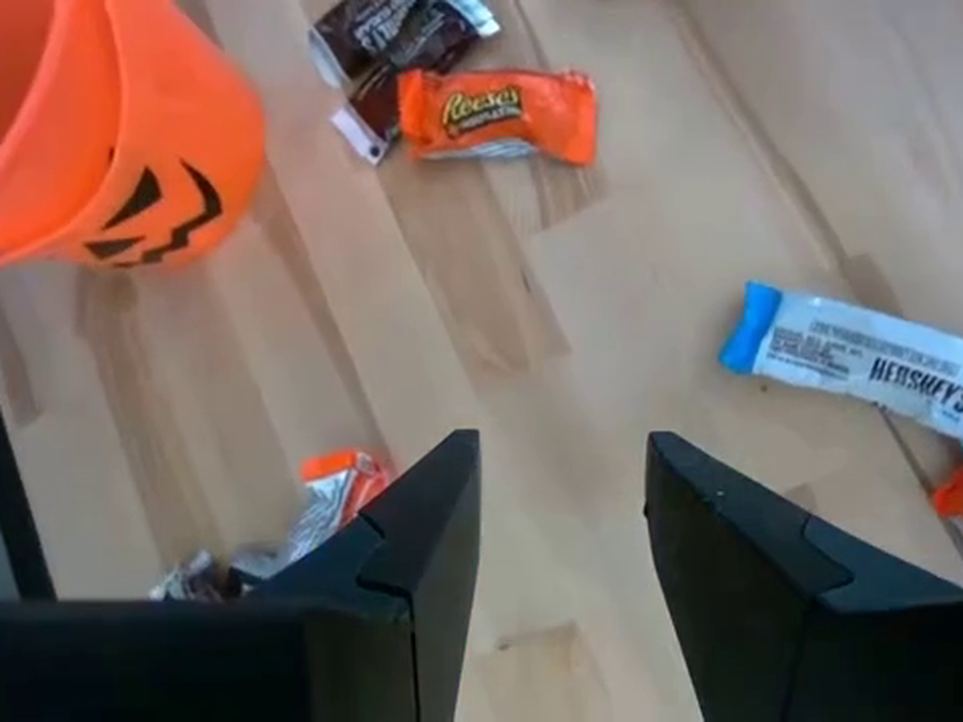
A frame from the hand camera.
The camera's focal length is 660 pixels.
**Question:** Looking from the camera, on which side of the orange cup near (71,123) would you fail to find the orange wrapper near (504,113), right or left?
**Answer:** left

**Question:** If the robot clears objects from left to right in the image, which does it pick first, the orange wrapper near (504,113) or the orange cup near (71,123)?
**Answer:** the orange cup

